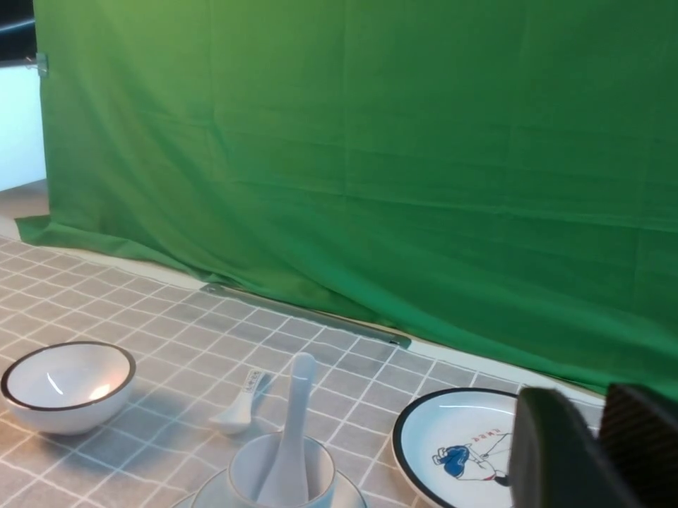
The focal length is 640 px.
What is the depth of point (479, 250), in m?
0.73
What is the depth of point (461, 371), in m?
0.72
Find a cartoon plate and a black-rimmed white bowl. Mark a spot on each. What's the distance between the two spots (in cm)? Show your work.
Cartoon plate: at (455, 424), depth ≈ 62.7 cm
Black-rimmed white bowl: at (66, 385), depth ≈ 60.6 cm
Gap in the image plane ≈ 37.2 cm
Depth gap = 62.7 - 60.6 = 2.1 cm
Straight-line distance = √(gap in the image plane² + depth gap²) = √(37.2² + 2.1²) = 37.3 cm
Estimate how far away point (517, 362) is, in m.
0.74
